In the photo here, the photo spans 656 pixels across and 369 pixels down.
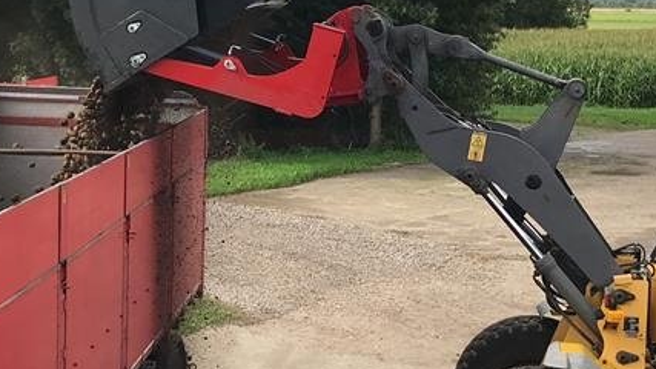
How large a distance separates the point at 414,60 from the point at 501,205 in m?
1.11

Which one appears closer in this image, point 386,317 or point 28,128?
point 28,128

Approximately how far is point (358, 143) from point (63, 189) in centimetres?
2202

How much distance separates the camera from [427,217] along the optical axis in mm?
20482

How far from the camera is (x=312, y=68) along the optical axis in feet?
26.7

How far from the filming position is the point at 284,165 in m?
25.4

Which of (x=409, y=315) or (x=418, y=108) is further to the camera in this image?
(x=409, y=315)

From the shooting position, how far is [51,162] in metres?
11.0

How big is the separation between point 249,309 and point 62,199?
311 inches

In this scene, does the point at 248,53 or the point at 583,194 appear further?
the point at 583,194

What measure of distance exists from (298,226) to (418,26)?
10439mm

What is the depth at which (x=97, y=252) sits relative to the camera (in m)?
7.43

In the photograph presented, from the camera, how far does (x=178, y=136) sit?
10030mm

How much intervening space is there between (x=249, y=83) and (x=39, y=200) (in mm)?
2161

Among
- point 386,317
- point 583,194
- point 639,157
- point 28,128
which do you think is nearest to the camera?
point 28,128

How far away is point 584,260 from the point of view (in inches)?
333

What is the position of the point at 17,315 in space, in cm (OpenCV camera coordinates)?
(-138, 58, 588)

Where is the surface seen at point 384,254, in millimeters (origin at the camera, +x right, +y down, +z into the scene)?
(743, 915, 17448)

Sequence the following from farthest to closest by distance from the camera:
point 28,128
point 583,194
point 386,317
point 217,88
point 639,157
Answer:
1. point 639,157
2. point 583,194
3. point 386,317
4. point 28,128
5. point 217,88

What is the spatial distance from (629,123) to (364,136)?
11345 millimetres

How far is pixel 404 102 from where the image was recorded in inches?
336

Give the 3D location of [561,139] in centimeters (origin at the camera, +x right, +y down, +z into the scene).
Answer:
(149, -29, 852)

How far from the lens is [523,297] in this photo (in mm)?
15241
